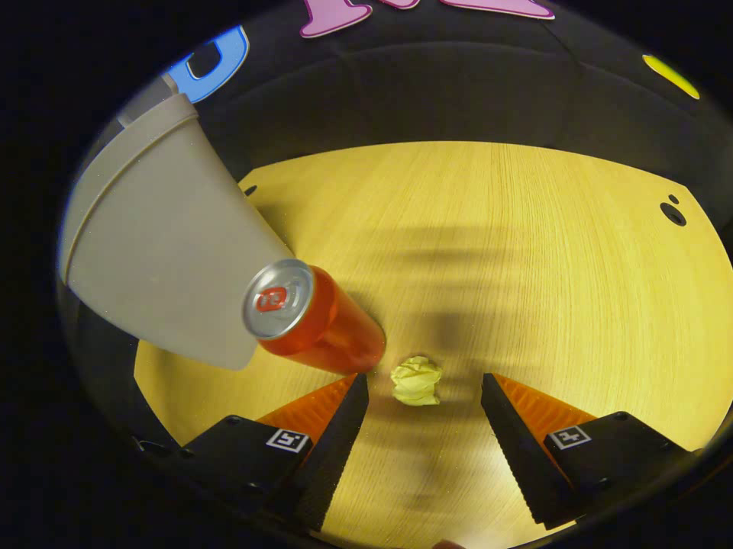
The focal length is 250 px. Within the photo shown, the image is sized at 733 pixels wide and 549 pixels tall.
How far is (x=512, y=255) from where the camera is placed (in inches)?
8.70

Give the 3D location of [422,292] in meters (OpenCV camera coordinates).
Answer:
(0.054, 0.020, 0.231)

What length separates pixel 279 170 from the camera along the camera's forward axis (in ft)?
1.692

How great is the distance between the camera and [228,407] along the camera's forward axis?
0.769 feet

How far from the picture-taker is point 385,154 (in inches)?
15.91

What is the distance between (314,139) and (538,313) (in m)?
0.547

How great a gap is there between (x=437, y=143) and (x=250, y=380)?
0.516 metres

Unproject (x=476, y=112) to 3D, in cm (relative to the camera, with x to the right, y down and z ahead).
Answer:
(16.3, -30.9, 28.8)

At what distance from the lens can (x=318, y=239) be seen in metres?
0.322

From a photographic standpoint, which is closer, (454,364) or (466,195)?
(454,364)

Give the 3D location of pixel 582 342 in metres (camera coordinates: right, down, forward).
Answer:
(0.189, 0.070, 0.146)

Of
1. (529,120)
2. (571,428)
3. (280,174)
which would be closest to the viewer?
(571,428)

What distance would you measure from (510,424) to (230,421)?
4.66 inches

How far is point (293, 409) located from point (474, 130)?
484 millimetres

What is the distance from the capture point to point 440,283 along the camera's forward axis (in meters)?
0.231

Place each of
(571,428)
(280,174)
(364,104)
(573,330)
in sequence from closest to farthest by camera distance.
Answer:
(571,428) < (573,330) < (364,104) < (280,174)

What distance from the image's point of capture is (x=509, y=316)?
7.42 inches

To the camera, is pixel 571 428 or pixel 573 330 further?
pixel 573 330

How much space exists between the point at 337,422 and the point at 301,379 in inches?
6.11

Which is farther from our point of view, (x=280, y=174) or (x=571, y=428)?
(x=280, y=174)

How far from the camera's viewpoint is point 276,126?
1.427 feet

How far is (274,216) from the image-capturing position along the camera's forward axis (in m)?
0.394

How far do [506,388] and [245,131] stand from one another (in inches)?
28.05
